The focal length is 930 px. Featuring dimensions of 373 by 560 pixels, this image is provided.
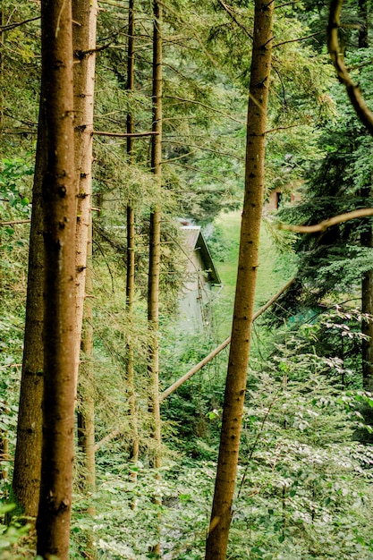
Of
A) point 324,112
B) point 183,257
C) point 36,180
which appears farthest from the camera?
point 183,257

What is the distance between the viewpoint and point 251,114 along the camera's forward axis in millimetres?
8117

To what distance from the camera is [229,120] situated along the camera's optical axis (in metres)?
18.5

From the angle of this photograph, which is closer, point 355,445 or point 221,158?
point 355,445

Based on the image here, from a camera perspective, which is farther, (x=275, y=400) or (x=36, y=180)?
(x=275, y=400)

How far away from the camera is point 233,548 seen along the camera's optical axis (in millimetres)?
9016

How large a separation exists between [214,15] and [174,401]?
1594cm

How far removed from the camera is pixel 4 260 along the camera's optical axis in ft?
33.3

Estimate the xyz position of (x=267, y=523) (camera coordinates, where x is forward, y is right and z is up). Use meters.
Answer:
(8.49, 0.74, -2.24)

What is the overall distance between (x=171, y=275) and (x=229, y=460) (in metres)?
11.5

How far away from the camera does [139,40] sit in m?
18.3

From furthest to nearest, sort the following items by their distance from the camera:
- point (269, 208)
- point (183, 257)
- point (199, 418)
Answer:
point (269, 208) → point (199, 418) → point (183, 257)

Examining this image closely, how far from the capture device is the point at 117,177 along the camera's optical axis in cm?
1359

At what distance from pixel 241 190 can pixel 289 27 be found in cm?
719

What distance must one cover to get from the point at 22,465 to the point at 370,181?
1545 cm

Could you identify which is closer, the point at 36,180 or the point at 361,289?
the point at 36,180

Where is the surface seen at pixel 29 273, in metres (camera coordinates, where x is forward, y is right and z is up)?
(6.64, -1.13, 0.05)

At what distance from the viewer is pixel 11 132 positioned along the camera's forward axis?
11836mm

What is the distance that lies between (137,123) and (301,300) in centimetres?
697

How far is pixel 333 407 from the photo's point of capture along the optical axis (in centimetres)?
1552

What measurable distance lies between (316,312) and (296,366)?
49.1ft

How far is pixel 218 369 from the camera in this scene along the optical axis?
1123 inches

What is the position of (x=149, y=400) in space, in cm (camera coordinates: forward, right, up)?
(1687, -67, -219)
